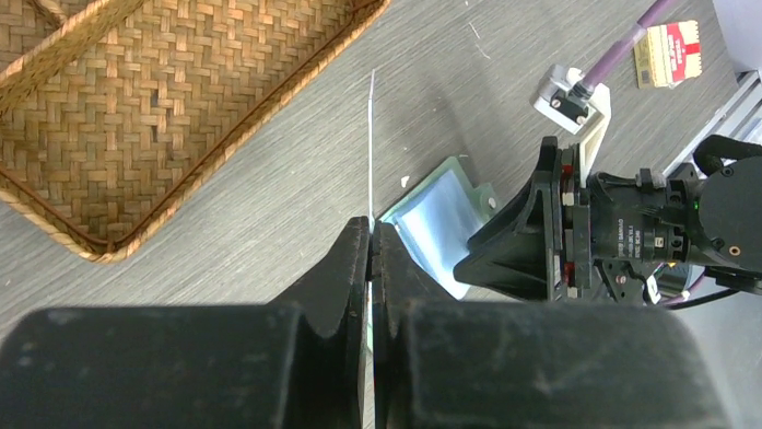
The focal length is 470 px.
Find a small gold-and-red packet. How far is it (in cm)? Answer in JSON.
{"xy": [667, 50], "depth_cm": 53.0}
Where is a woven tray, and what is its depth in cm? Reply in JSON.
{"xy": [94, 134], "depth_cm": 29.3}
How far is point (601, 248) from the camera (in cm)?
31.3
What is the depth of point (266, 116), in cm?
28.3
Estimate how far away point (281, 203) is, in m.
0.351
